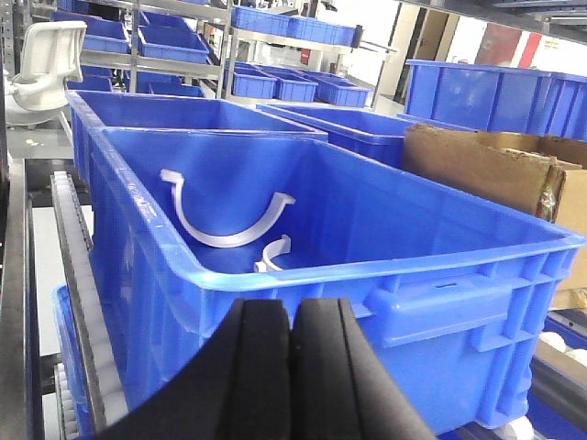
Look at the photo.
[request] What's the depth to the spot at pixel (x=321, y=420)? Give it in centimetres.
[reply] 7.1 cm.
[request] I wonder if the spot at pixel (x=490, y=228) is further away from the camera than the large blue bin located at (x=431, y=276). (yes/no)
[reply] Yes.
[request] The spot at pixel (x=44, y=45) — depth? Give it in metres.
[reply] 2.005 m.
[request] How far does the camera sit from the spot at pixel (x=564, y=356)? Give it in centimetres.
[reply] 45.1 cm.
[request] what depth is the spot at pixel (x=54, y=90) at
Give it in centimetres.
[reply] 217.1 cm.
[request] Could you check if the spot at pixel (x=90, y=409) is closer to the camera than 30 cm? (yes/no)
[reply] No.
